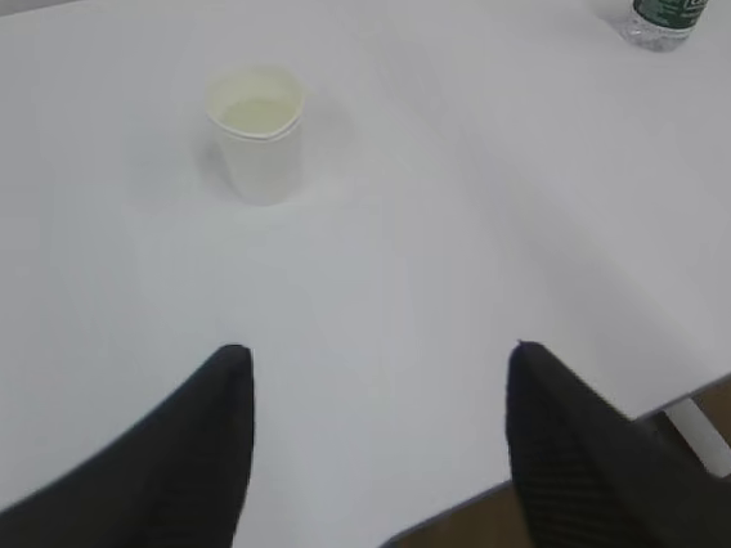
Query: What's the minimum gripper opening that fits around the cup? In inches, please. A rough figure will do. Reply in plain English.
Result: About 2 inches, judging by the image.
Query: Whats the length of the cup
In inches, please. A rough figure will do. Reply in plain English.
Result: Estimated 4 inches.
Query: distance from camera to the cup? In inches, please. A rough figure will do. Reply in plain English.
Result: The cup sits about 17 inches away.
